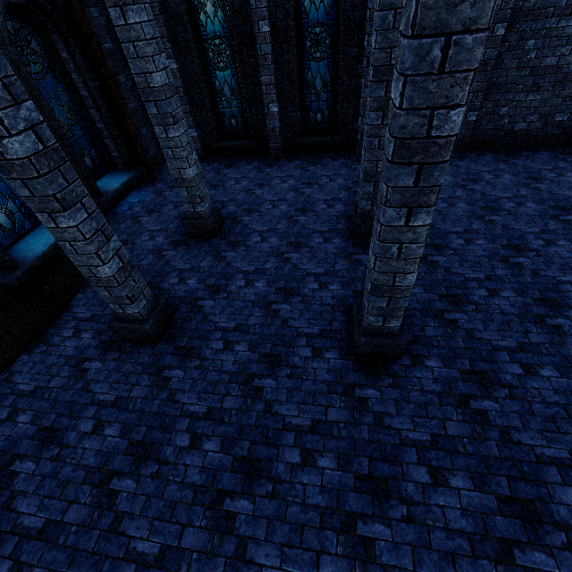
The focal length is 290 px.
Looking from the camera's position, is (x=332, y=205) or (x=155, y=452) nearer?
(x=155, y=452)

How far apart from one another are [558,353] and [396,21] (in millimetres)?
5275

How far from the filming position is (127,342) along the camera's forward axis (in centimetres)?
511

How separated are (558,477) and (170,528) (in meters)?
4.37

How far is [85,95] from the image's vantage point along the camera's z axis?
7652mm

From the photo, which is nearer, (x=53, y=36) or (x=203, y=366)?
(x=203, y=366)

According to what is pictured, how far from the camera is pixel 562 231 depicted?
6.03 metres

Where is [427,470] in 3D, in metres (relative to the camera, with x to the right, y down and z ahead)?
(1.66, 2.16, 3.35)

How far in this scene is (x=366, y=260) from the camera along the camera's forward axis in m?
6.00

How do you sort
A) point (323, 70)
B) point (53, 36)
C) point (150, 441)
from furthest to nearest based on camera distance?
point (323, 70), point (53, 36), point (150, 441)

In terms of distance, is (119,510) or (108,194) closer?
(119,510)

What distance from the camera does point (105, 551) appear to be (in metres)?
3.12

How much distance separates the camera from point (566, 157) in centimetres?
824

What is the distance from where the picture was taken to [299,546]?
2998mm

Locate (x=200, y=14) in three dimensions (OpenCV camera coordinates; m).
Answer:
(-2.45, -7.79, 8.22)

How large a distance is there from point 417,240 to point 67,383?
5569mm

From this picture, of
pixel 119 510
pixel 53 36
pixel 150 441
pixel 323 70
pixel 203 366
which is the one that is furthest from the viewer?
pixel 323 70

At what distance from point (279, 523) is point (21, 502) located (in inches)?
127

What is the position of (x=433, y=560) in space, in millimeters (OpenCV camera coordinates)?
(1454, 2718, 2828)

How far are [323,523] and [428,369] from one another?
2.42 m

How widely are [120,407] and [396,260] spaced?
4.38 meters

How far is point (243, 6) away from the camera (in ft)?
25.5

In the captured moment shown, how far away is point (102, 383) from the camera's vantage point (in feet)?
15.0
